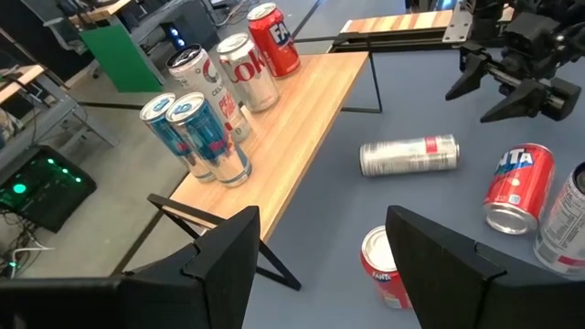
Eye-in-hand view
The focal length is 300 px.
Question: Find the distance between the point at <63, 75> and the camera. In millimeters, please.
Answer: 2409 mm from the camera.

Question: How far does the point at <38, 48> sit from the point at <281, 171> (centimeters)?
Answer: The distance is about 284.2 cm.

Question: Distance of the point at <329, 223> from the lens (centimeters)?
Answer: Approximately 48.8 cm.

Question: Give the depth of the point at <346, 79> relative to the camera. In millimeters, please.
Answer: Roughly 445 mm.

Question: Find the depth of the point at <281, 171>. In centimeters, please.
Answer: Depth: 38.0 cm.

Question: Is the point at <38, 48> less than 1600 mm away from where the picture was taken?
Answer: No

